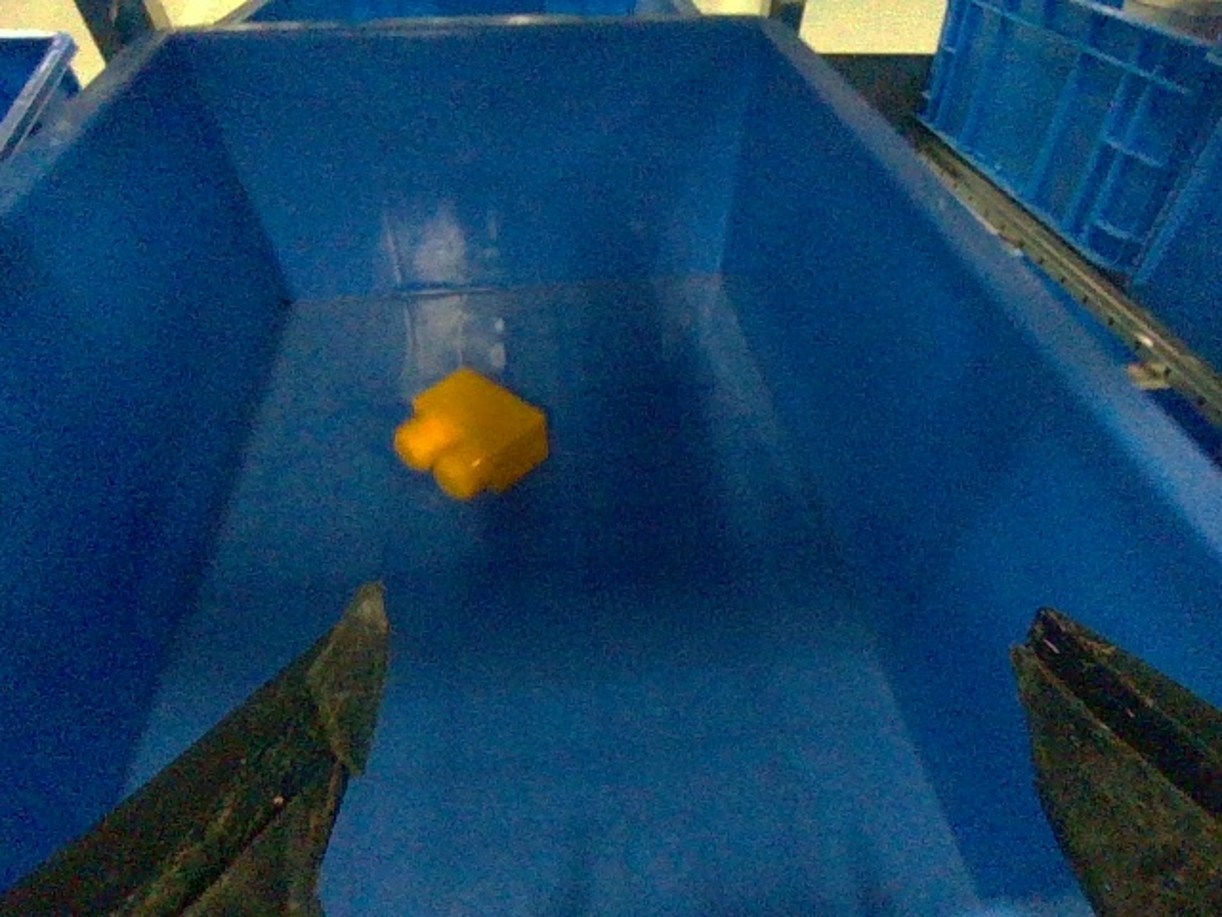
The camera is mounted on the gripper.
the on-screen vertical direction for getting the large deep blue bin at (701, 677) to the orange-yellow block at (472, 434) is up
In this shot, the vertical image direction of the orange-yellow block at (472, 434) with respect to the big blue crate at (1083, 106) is down.
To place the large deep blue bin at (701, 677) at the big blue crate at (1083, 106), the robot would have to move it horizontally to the right in the image.
